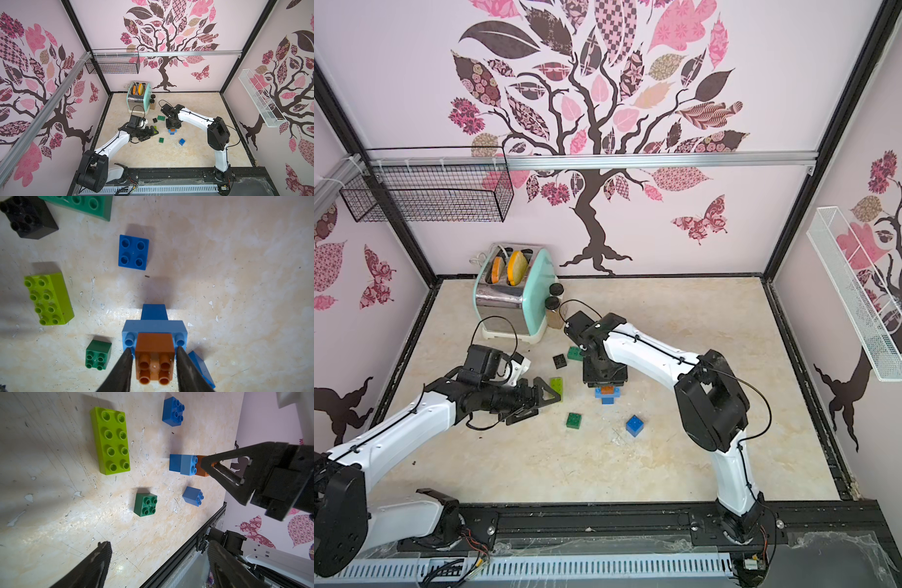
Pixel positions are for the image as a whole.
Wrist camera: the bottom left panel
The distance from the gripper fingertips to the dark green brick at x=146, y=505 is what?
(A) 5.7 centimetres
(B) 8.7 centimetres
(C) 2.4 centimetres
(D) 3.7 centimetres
(B)
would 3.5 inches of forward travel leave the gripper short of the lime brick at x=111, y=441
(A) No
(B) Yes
(A)
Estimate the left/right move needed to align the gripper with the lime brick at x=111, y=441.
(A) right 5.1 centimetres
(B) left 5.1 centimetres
(B)
